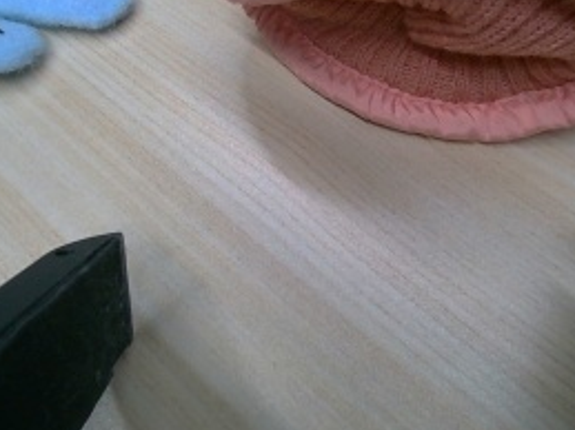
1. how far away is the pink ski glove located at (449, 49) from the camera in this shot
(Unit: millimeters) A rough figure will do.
101
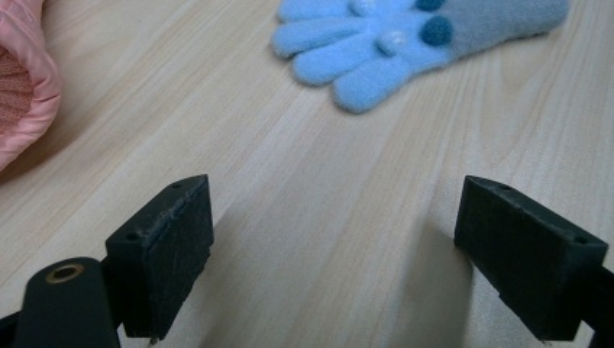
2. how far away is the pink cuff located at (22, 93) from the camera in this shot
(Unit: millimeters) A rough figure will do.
99
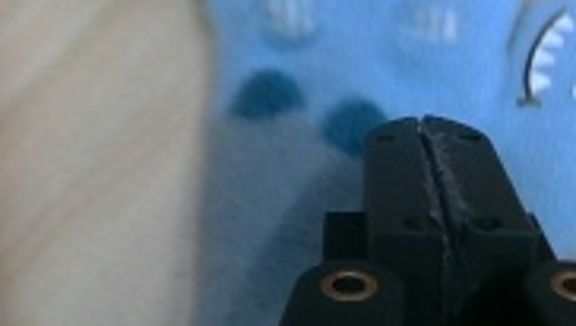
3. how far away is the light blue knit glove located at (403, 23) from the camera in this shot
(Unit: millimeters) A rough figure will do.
131
